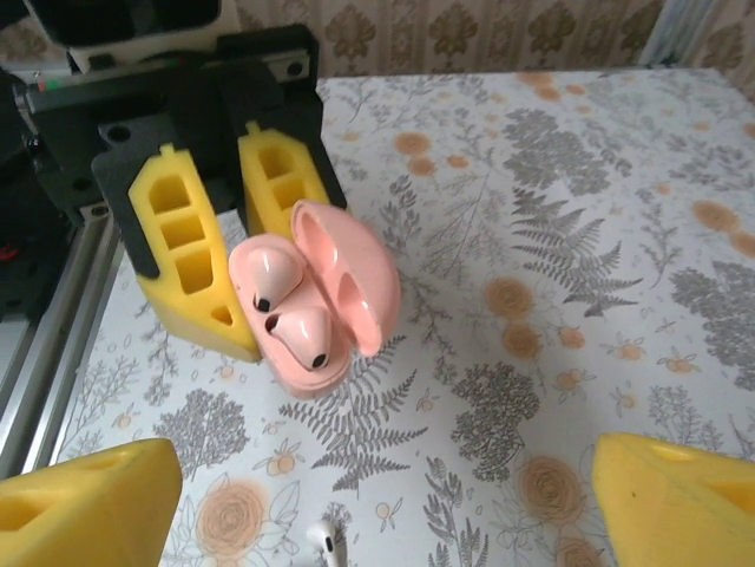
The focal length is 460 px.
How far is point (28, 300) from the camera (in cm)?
35.4
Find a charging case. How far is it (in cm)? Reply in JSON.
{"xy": [349, 280], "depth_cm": 12.0}
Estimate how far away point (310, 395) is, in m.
0.124
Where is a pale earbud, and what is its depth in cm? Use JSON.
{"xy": [302, 330], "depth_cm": 11.5}
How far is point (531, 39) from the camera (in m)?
0.654
